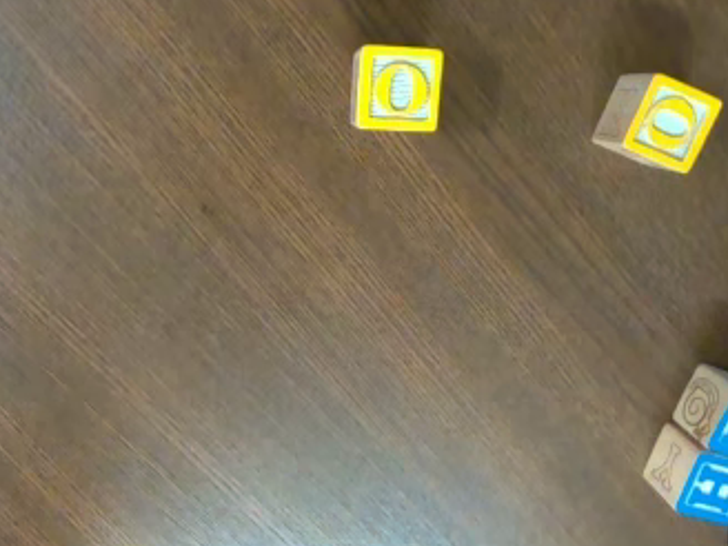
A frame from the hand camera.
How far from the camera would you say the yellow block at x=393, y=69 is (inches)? 10.5
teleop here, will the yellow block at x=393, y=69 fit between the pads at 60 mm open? yes
